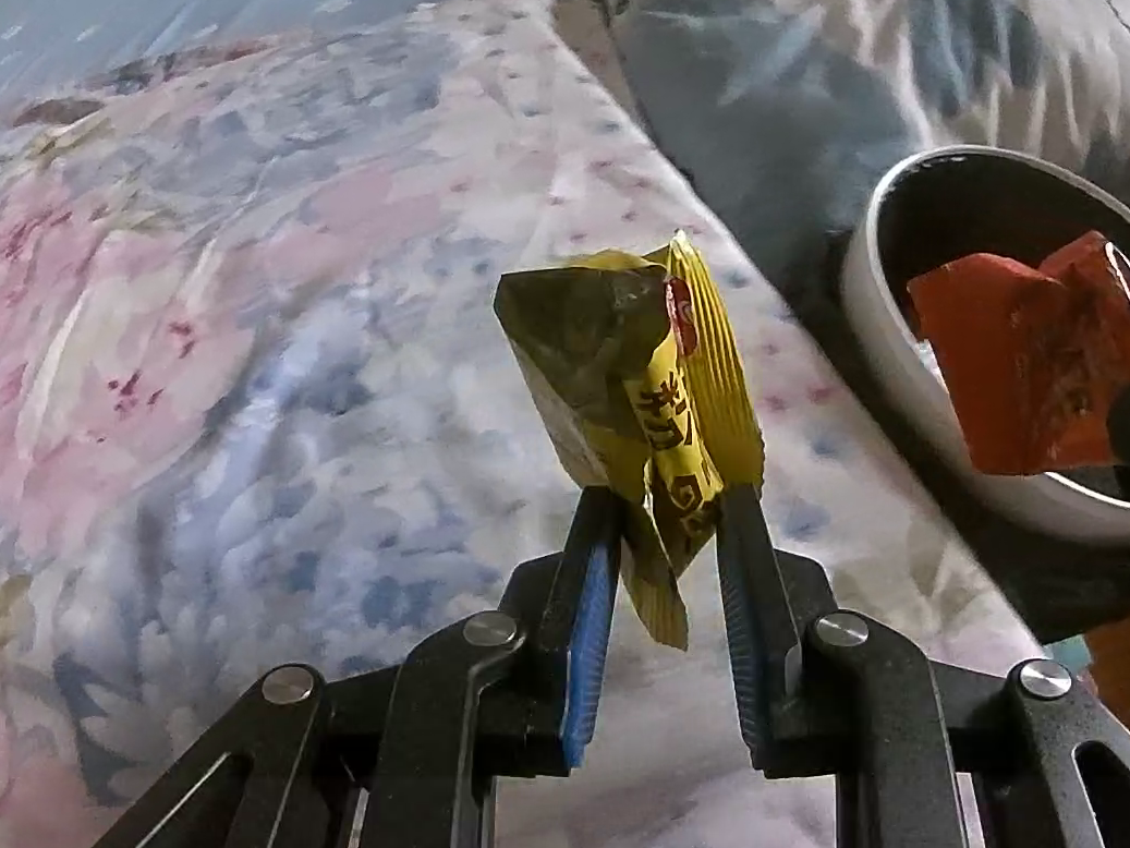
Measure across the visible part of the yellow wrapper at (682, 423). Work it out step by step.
Actual size ≈ 3.6 cm
Edge pixels: (569, 473), (747, 395)
Apparent size = sqrt((747 - 569)^2 + (473 - 395)^2) = 194 px
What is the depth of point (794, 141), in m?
0.343
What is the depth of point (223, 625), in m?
0.148
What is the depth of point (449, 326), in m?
0.222
